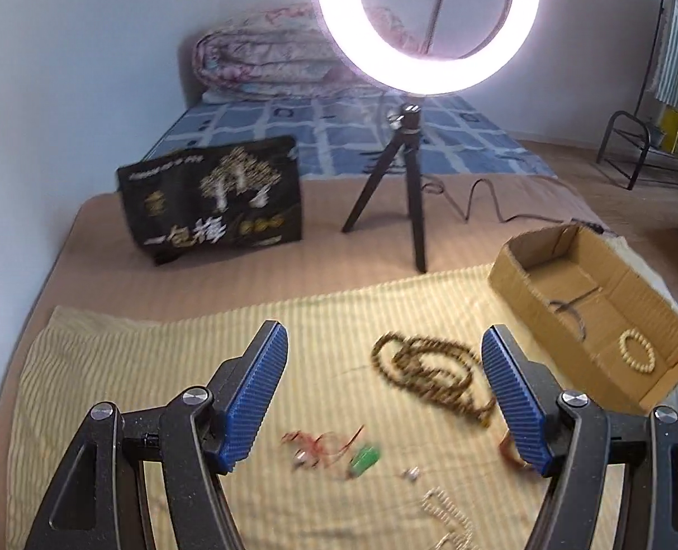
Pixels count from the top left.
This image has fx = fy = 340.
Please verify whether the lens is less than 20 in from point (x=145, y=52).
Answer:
no
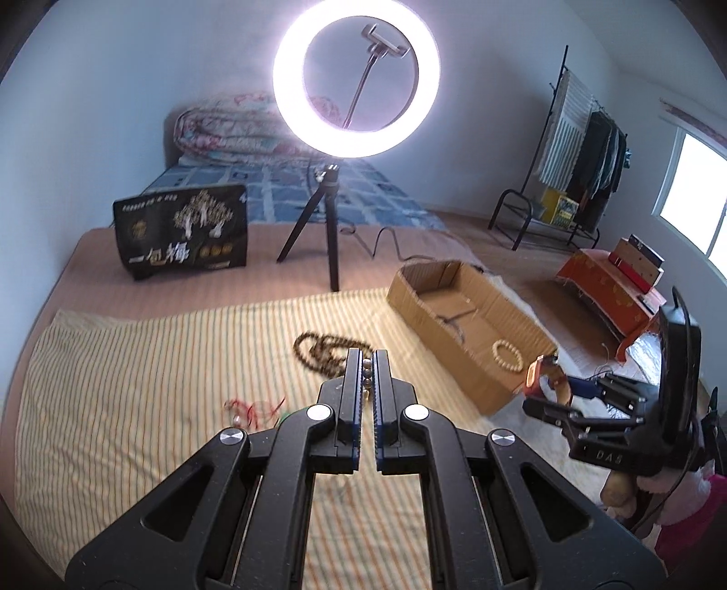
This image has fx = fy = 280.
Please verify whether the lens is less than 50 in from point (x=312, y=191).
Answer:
yes
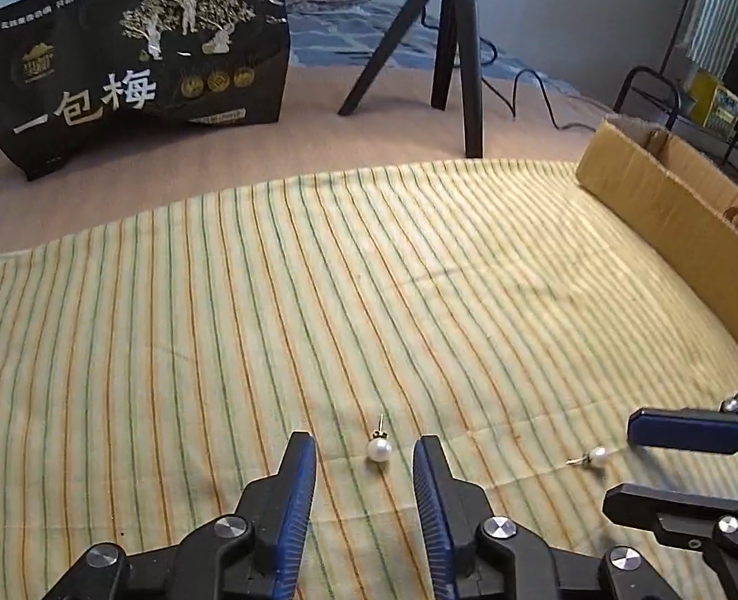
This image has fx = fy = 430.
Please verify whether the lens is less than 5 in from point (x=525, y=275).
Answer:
no
